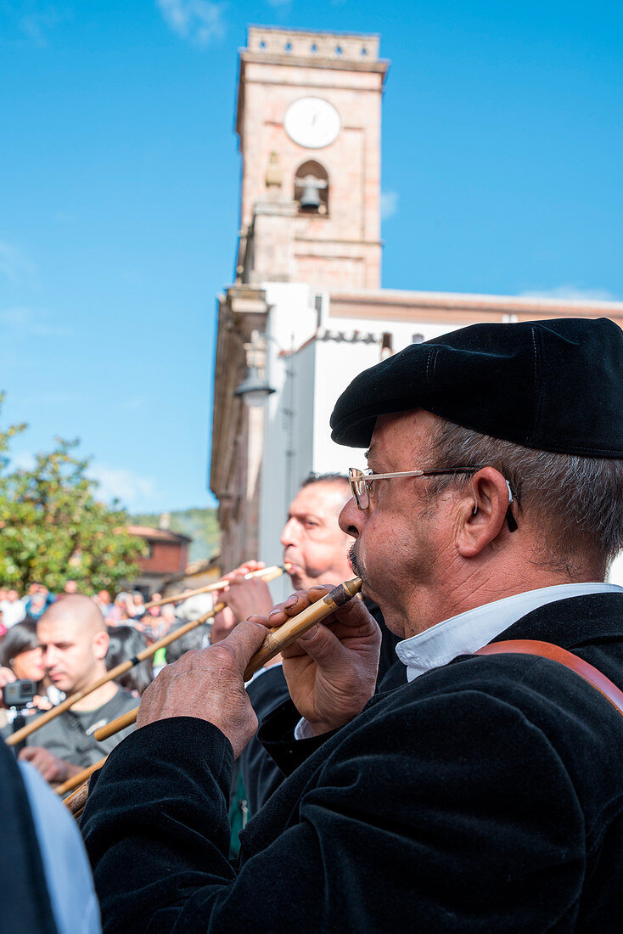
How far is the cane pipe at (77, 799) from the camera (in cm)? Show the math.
Opposite edges: (64, 802), (89, 781)
True span: about 6.3 cm
Span in pixels = sqrt((89 - 64)^2 + (802 - 781)^2) = 33 px
Focal length: about 840 px
Distance from the camera = focal length * true span / span in pixels = 840 * 6.3 / 33 = 160.4 cm
